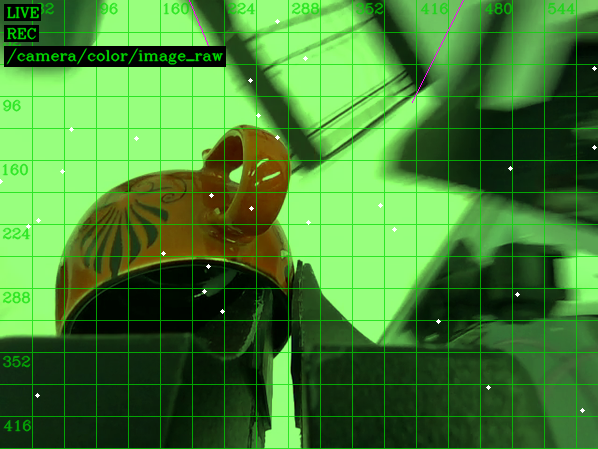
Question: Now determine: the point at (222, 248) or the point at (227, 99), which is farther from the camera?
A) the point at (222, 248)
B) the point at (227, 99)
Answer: B)

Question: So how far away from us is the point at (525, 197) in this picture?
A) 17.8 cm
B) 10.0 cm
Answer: A)

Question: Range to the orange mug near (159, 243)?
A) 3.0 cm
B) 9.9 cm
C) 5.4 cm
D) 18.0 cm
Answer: B)

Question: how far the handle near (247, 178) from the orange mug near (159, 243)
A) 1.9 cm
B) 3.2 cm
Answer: B)

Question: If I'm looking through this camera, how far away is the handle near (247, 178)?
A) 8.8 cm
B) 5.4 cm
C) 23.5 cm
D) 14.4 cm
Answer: A)

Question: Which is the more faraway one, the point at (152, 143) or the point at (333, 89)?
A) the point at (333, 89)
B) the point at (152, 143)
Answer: A)

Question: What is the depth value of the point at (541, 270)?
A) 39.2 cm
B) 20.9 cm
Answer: A)

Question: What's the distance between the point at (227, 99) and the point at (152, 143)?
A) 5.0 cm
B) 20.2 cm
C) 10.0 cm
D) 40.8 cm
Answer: C)

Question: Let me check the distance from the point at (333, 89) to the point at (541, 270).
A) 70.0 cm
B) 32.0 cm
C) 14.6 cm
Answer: B)

